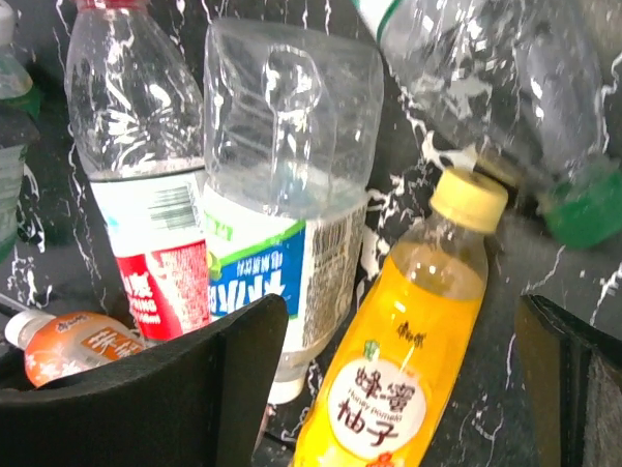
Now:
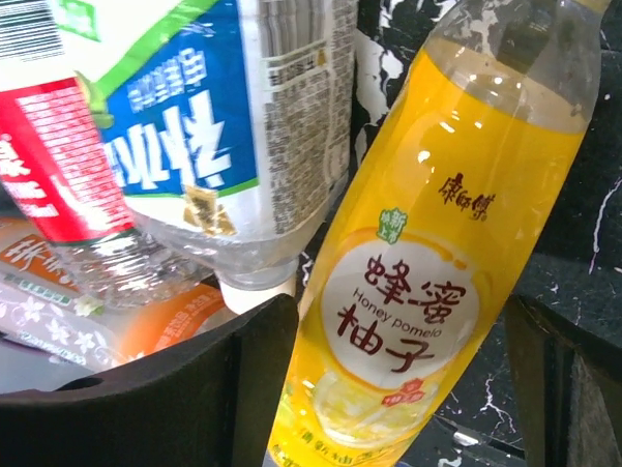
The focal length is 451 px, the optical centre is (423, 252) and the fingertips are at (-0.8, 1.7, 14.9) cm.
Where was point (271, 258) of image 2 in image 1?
[295, 361]
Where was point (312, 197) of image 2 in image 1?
[326, 325]
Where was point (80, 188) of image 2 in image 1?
[179, 306]
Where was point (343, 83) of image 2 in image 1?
[352, 260]
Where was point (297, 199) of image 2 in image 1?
[317, 326]
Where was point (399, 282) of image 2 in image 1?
[375, 384]
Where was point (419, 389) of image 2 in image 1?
[390, 461]
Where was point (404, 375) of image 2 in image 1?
[379, 448]
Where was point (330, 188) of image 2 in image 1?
[337, 320]
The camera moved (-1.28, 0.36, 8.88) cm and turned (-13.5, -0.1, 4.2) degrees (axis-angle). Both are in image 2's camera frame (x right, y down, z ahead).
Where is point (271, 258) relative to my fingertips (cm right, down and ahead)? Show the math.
Match in image 1: (295, 361)
Lens distortion: small
Corrected for the turn = (295, 361) rotated by (13.5, 0.1, -4.2) degrees = (304, 261)
Shift in x = 304 − 271 = 33 px
Pixels from centre = 304 − 423 = -119 px
Depth = (focal length × move right − pixels from centre × move ahead) / shift = (451 × (-1.28) − (-119) × 8.88) / 33 = (-577.28 − (-1056.72)) / 33 = 479.44 / 33 = 14.5 cm
Right of the camera = (x − centre x) × depth / focal length = (271 − 423) × 14.5 / 451 = -4.9 cm
Down from the camera = (y − centre y) × depth / focal length = (258 − 252) × 14.5 / 451 = 0.2 cm
From the fingertips = (right, down, depth) − fingertips = (-4.9, 0.2, 14.5) − (-0.8, 1.7, 14.9) = (-4.1, -1.5, -0.4) cm
Between the fingers? maybe
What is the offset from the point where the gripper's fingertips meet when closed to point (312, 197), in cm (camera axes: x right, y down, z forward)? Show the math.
Match in image 1: (326, 325)
Lens distortion: small
Corrected for the turn = (326, 325) rotated by (13.5, 0.1, -4.2) degrees = (330, 225)
Shift in y = 225 − 197 = 28 px
Pixels from centre = 225 − 252 = -27 px
Depth = (focal length × move down − pixels from centre × move ahead) / shift = (451 × 0.36 − (-27) × 8.88) / 28 = (162.36 − (-239.76)) / 28 = 402.12 / 28 = 14.4 cm
Right of the camera = (x − centre x) × depth / focal length = (312 − 423) × 14.4 / 451 = -3.5 cm
Down from the camera = (y − centre y) × depth / focal length = (197 − 252) × 14.4 / 451 = -1.8 cm
From the fingertips = (right, down, depth) − fingertips = (-3.5, -1.8, 14.4) − (-0.8, 1.7, 14.9) = (-2.7, -3.5, -0.5) cm
Between the fingers? no
